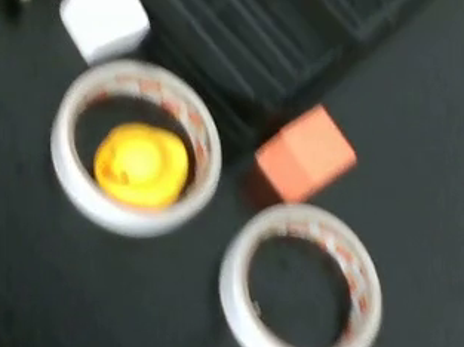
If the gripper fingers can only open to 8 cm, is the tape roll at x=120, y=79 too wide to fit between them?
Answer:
yes
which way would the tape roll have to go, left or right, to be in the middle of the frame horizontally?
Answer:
right
